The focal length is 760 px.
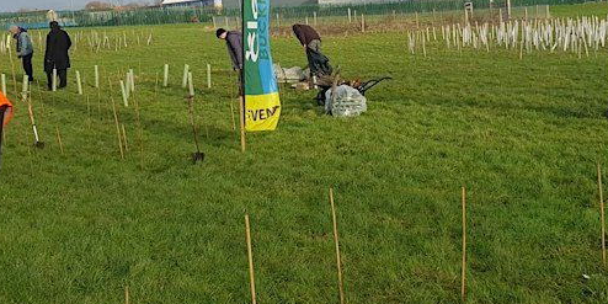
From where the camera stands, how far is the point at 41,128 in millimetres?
12507

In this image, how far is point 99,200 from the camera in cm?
776

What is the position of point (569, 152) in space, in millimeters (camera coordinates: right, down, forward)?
(2880, 11, 7985)

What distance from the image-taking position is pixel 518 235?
551cm

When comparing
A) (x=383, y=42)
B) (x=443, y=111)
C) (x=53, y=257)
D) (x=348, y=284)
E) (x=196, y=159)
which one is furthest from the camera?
(x=383, y=42)

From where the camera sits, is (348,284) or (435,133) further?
(435,133)

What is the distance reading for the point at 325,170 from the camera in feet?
26.8

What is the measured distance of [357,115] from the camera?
11.6 metres

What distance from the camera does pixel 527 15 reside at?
33.8m

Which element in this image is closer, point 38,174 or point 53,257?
point 53,257

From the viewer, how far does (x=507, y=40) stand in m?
22.2

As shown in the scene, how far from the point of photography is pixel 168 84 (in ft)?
58.8

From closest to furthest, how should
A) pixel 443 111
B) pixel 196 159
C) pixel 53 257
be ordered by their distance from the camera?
pixel 53 257 < pixel 196 159 < pixel 443 111

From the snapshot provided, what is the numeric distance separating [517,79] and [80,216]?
9969 millimetres

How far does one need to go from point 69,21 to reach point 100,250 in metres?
55.9

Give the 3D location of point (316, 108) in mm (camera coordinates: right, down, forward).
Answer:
(220, -708, 12489)

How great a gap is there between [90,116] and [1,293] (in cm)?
832

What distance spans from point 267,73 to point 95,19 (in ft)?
171

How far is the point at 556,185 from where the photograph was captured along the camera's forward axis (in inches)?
266

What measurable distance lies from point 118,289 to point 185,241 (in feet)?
3.11

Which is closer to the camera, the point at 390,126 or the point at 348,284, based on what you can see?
the point at 348,284

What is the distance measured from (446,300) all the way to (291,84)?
1102 cm

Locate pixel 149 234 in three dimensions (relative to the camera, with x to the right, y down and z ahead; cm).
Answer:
(-122, 65, 637)
